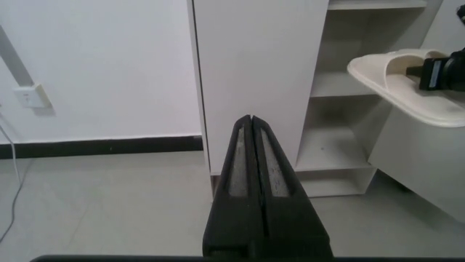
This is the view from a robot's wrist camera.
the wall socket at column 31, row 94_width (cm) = 7.7
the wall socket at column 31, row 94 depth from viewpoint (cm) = 68.3
